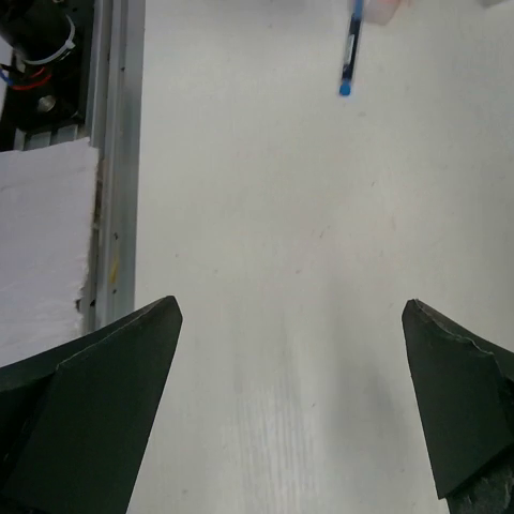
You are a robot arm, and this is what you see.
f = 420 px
| claw tip to the blue pen distance | 32.5 cm |
